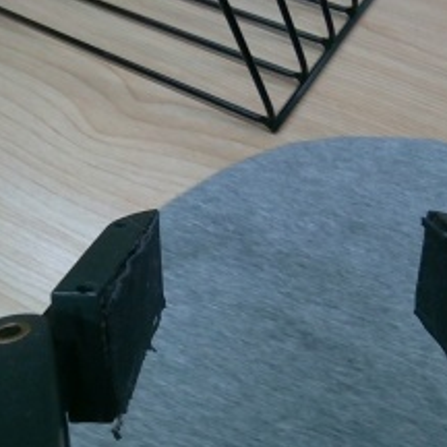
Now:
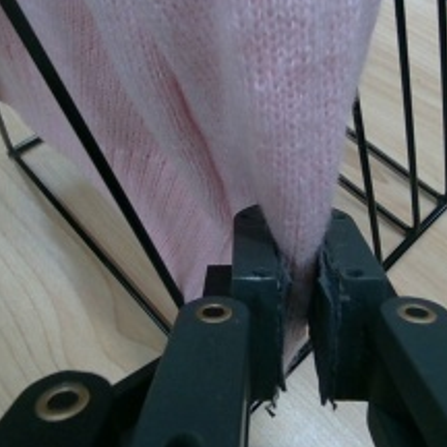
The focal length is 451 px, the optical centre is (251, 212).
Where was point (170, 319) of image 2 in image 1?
[183, 83]
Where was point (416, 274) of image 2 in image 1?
[389, 12]
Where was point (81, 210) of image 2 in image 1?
[66, 28]
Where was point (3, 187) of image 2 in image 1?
out of view
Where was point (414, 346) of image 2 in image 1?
on the gripper
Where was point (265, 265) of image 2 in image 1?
on the gripper
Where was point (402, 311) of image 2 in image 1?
on the gripper
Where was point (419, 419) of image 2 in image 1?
on the gripper
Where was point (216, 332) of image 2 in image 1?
on the gripper
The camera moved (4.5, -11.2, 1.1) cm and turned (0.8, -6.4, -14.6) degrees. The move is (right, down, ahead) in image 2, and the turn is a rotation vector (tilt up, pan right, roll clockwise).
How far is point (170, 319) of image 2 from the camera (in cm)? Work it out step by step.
Match in image 1: (183, 83)
Lens distortion: small
With the camera's turn undone = (183, 83) rotated by (-0.8, 6.4, 14.6) degrees = (267, 84)
Disparity in y = 84 - 319 = -235 px
Pixels from centre = 84 - 212 = -128 px
Depth = (focal length · move down - pixels from centre · move ahead) / disparity = (451 · (-11.2) - (-128) · 1.1) / (-235) = (-5051.2 - (-140.8)) / (-235) = -4910.4 / (-235) = 20.9 cm
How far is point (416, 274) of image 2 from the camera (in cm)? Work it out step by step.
Match in image 1: (389, 12)
Lens distortion: small
With the camera's turn undone = (389, 12) rotated by (-0.8, 6.4, 14.6) degrees = (493, 59)
Disparity in y = 59 - 274 = -215 px
Pixels from centre = 59 - 212 = -153 px
Depth = (focal length · move down - pixels from centre · move ahead) / disparity = (451 · (-11.2) - (-153) · 1.1) / (-215) = (-5051.2 - (-168.3)) / (-215) = -4882.9 / (-215) = 22.7 cm
